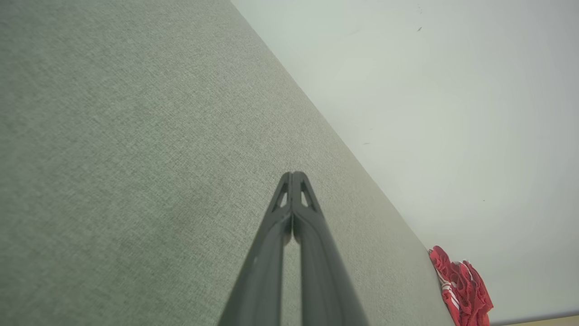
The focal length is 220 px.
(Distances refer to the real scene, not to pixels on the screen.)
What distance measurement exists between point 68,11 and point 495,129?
82.6 centimetres

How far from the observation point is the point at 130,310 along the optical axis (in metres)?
0.107

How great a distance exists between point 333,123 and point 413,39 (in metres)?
0.273

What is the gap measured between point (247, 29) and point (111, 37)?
9.88 inches

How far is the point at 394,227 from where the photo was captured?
44.0 centimetres

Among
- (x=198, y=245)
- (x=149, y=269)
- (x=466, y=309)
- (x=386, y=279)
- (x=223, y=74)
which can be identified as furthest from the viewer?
(x=466, y=309)

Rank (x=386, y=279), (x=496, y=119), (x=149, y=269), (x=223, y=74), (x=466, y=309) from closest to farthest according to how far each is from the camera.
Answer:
(x=149, y=269)
(x=223, y=74)
(x=386, y=279)
(x=466, y=309)
(x=496, y=119)

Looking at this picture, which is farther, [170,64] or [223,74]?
[223,74]

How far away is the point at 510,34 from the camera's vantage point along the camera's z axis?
0.448 m

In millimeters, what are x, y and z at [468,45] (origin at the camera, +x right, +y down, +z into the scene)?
(408, -289, 478)

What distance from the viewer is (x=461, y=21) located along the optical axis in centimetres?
45.7

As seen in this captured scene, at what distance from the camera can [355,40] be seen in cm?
51.5

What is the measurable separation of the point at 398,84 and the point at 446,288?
0.517m

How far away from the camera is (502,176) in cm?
63.3

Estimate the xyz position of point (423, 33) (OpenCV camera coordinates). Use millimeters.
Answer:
(303, -316, 483)

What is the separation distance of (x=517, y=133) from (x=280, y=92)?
0.671m

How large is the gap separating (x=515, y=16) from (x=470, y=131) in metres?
0.272

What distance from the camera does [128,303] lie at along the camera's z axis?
0.108 meters

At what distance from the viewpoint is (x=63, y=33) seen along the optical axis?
0.133 metres

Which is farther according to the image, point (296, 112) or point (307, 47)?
point (307, 47)

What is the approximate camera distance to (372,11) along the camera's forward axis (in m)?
0.478

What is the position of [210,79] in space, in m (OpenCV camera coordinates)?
(-0.080, -0.093, 0.217)
